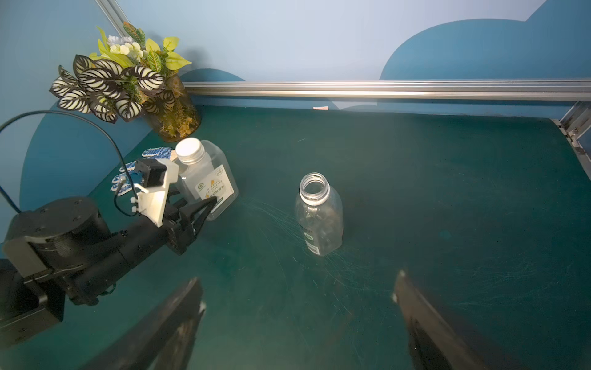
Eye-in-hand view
In the comparison between the round bottle at (319, 215) and the rectangular bottle at (220, 186), the closer to the camera is the round bottle.
Weighing the spot at pixel (298, 107) against the white cap at (189, 150) for camera distance, the nearer is the white cap at (189, 150).
The distance between the lens and the spot at pixel (537, 168) is 40.3 centimetres.
The camera is separated from the spot at pixel (507, 254) by 32.9 centimetres.
The estimated depth of the spot at pixel (530, 341) from the camera is 26.7 centimetres.
